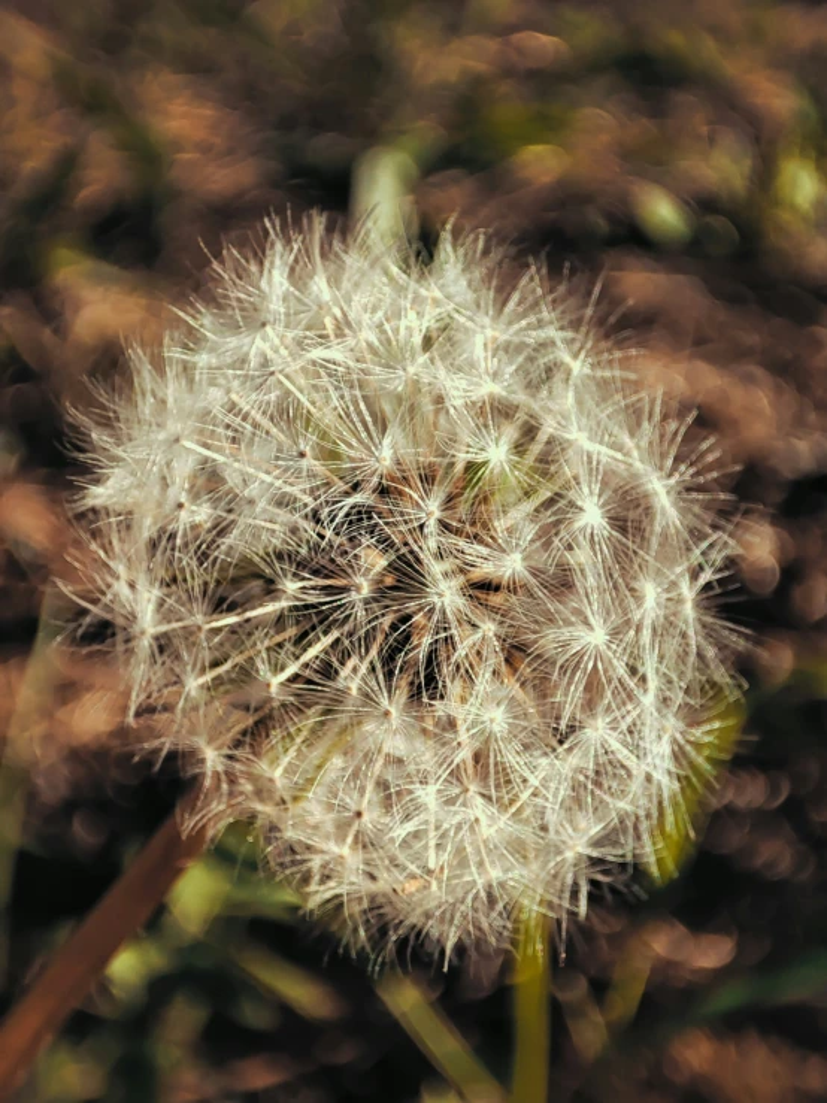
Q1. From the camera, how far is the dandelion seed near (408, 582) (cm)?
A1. The dandelion seed near (408, 582) has a depth from the camera of 8.2 centimetres.

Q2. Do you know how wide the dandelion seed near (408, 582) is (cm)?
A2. Side to side, the width of the dandelion seed near (408, 582) is about 4.3 centimetres.

